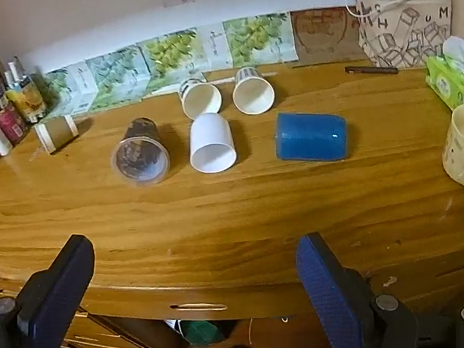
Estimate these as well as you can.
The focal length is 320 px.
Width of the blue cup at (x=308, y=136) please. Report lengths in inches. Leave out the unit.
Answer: 2.7
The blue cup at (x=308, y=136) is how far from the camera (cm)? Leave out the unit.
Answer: 42.8
